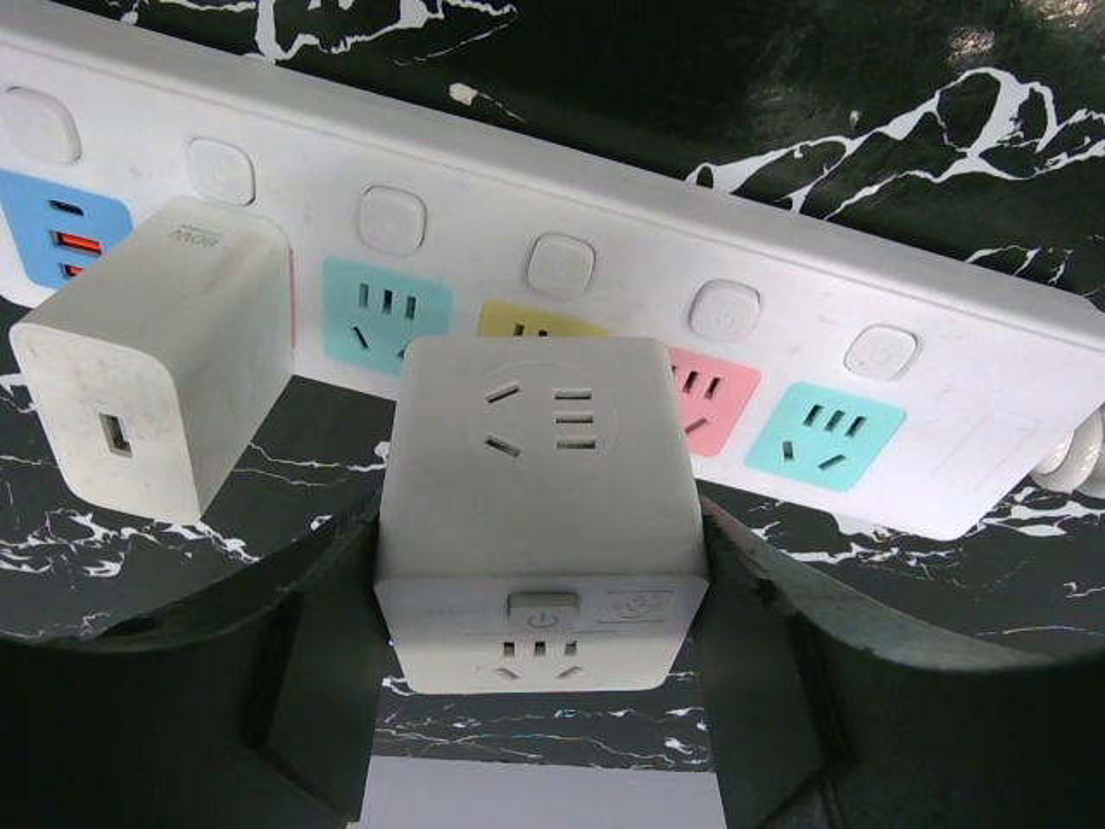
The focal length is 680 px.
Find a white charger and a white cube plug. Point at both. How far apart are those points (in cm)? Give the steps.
White charger: pixel (156, 379), depth: about 12.8 cm
White cube plug: pixel (537, 468), depth: about 12.5 cm
Gap in the image plane: about 7.5 cm
Depth gap = 12.8 - 12.5 = 0.3 cm
Distance = sqrt(gap in the image plane^2 + depth gap^2) = sqrt(7.5^2 + 0.3^2) = 7.5 cm
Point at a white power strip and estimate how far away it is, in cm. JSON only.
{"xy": [966, 430], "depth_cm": 18.1}
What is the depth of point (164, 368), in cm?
12.6
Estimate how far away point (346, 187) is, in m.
0.157
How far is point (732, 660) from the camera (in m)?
0.107
